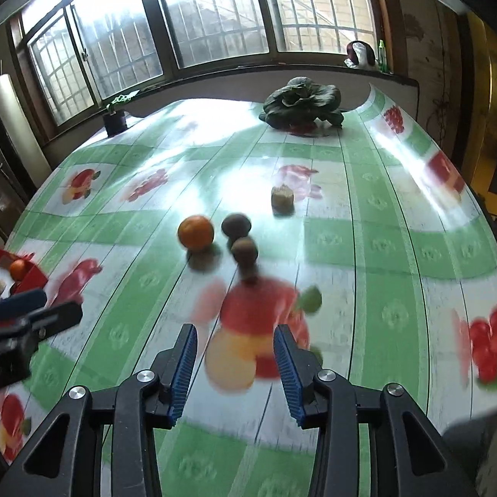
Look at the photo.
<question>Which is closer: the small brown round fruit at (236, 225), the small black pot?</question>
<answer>the small brown round fruit</answer>
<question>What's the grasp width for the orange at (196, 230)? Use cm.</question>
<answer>about 3.1 centimeters</answer>
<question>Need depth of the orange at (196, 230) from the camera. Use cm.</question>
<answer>about 19.5 centimeters</answer>
